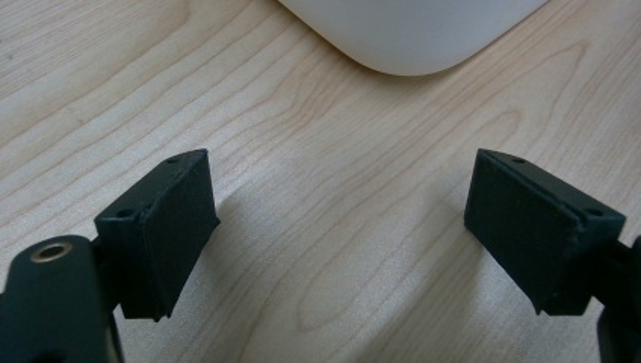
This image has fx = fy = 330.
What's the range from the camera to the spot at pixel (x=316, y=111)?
The range from the camera to the spot at pixel (x=316, y=111) is 0.119 m.
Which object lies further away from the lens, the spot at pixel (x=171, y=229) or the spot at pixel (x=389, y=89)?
For the spot at pixel (x=171, y=229) versus the spot at pixel (x=389, y=89), the deeper object is the spot at pixel (x=389, y=89).
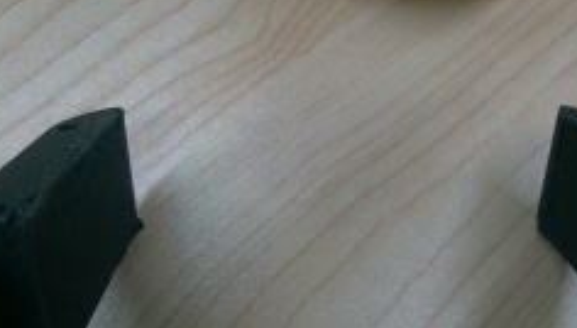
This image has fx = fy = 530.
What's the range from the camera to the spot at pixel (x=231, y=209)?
The range from the camera to the spot at pixel (x=231, y=209) is 0.104 m.
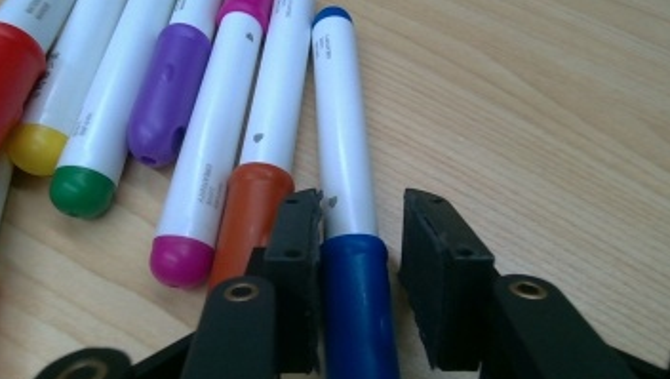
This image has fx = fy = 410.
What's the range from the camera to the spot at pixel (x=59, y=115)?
The range from the camera to the spot at pixel (x=59, y=115) is 0.109 m.
